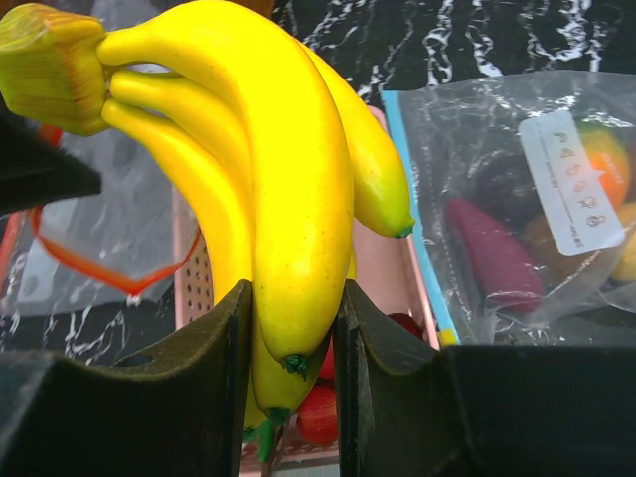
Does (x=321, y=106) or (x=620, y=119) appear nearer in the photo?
(x=321, y=106)

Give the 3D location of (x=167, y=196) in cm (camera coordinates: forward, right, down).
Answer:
(47.8, -18.6, -5.6)

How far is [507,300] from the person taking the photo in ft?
0.945

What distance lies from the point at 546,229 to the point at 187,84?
257mm

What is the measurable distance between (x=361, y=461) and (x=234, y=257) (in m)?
0.097

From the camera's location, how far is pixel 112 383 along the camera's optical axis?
0.141 ft

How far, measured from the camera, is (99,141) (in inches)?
20.87

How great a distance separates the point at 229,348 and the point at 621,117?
353mm

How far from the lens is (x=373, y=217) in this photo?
0.147 m

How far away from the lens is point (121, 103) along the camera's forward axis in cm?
18.5

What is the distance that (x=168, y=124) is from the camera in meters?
0.188

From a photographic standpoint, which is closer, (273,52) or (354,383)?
(354,383)

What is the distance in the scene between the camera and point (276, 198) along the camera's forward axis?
115 mm

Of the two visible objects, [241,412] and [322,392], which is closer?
[241,412]

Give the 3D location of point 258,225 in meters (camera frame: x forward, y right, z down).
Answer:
(0.118, -0.018, -0.005)

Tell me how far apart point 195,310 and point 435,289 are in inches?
8.06

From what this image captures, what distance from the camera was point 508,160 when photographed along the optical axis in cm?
31.4
